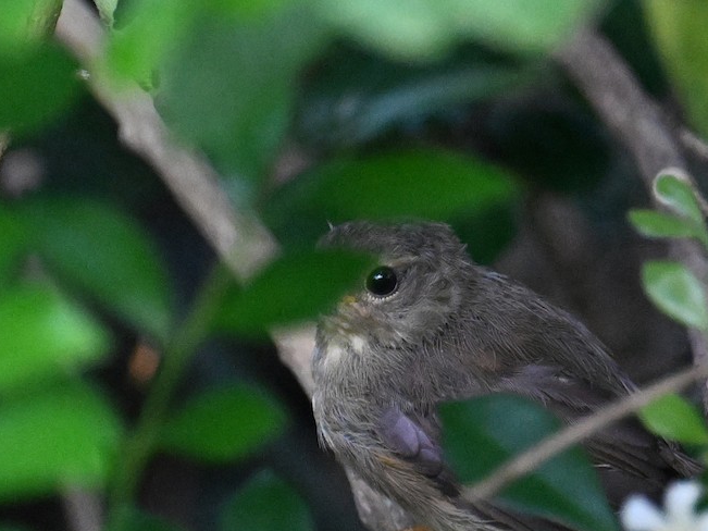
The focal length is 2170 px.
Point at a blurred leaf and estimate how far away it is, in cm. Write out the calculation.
Location: (385, 190)
Edges: (265, 209), (510, 177)
Size in the image = sqrt((510 - 265)^2 + (209 - 177)^2) = 247 px
Real size ≈ 4.8 cm
Depth = focal length * real size / size in the image = 2170 * 4.8 / 247 = 42.2 cm
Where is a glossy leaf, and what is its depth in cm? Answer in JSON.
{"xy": [13, 451], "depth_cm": 38.8}
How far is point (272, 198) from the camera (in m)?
0.426
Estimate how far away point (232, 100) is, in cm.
38.5
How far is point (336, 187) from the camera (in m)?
0.419
